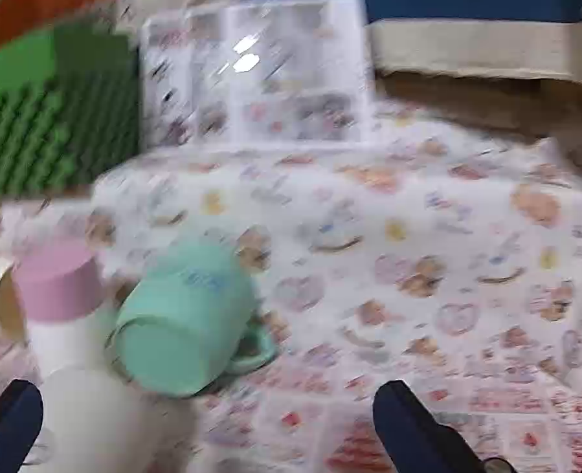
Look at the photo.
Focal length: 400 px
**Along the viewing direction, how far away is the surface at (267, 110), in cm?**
It's 36.3 centimeters away.

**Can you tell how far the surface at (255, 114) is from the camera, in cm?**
Maybe 36.4 centimeters.

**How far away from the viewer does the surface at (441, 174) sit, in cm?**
I'd estimate 27.5 centimeters.

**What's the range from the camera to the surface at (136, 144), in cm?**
Its depth is about 37.2 centimeters.

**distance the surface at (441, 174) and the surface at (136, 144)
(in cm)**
About 28.5 centimeters, straight-line.

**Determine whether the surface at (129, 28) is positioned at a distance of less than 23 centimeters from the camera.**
nope

